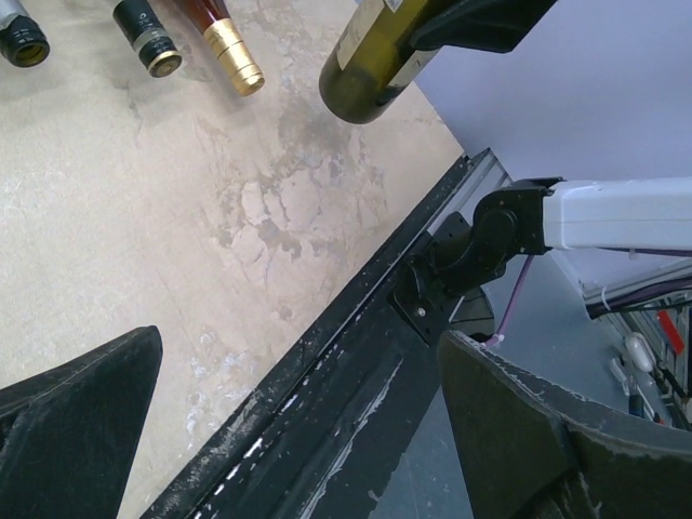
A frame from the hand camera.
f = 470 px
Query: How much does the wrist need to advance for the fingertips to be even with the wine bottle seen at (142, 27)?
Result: For the fingertips to be even with the wine bottle seen at (142, 27), the arm must advance 284 millimetres.
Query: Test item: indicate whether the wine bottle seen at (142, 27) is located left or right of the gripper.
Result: Aligning the TCP with the wine bottle seen at (142, 27) requires a shift to the left.
